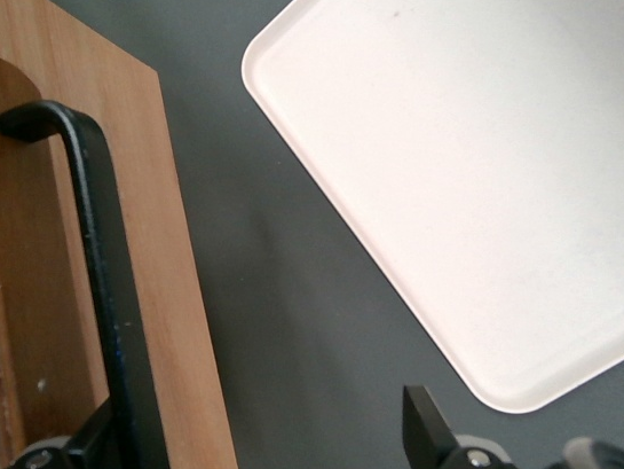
pixel (549, 452) camera range: 34cm
camera range to pixel (550, 95): 34cm
distance from camera to pixel (283, 185): 40cm
depth offset pixel (416, 116) relative to pixel (23, 310): 23cm
dist pixel (550, 95) to pixel (549, 452): 27cm
pixel (450, 100) depth: 36cm
pixel (342, 206) depth value: 39cm
distance pixel (450, 100) to pixel (342, 206): 12cm
